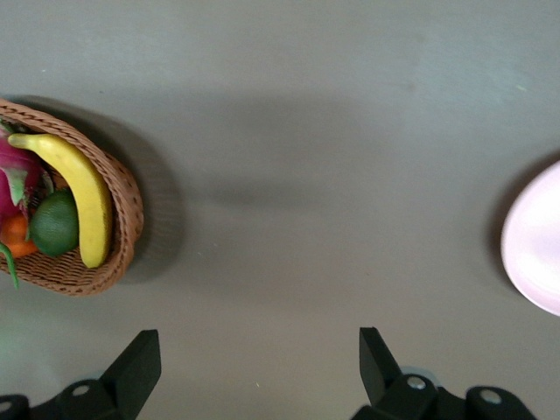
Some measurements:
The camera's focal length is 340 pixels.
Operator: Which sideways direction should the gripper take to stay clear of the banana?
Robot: right
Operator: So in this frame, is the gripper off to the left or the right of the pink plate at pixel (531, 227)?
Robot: left
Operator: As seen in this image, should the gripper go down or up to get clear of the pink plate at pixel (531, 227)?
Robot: down
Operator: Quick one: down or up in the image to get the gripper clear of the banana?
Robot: down
